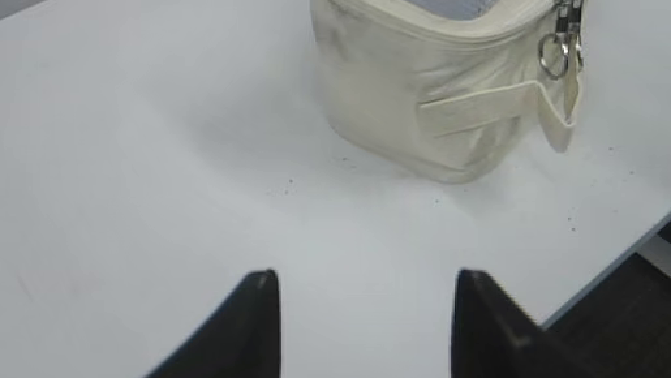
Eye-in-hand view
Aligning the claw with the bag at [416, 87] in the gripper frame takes 1.4 inches to the right and 1.3 inches down.
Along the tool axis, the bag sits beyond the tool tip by 11.1 inches.
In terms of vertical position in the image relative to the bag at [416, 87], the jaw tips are further down.
